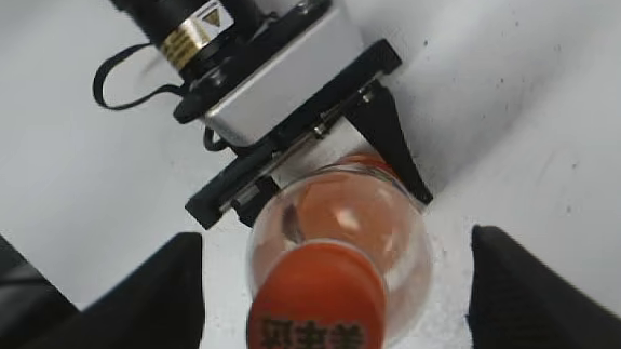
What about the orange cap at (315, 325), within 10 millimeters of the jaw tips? Nope.
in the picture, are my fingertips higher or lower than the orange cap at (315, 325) Higher.
